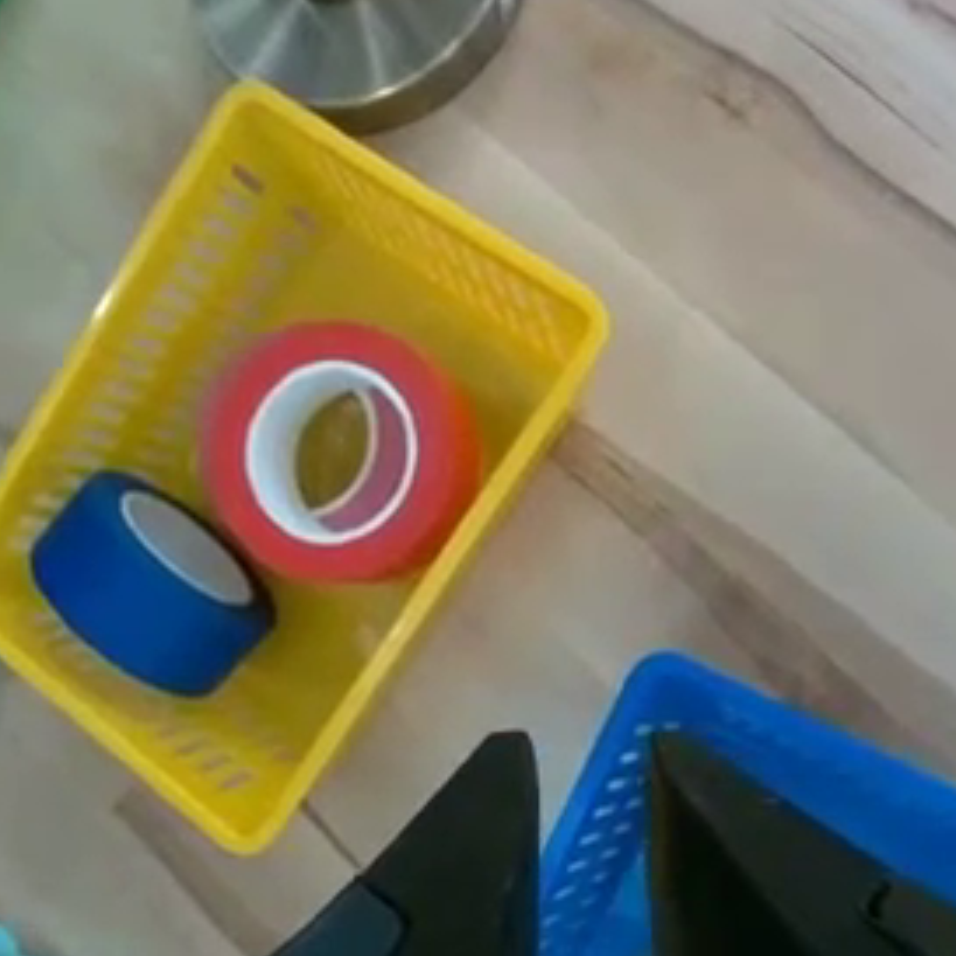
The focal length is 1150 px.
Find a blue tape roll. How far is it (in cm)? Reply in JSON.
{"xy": [148, 579], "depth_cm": 27.6}
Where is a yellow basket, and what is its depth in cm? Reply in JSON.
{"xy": [548, 309], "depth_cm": 26.4}
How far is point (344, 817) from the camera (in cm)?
32.2
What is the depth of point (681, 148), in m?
0.301
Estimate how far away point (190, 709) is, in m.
0.305
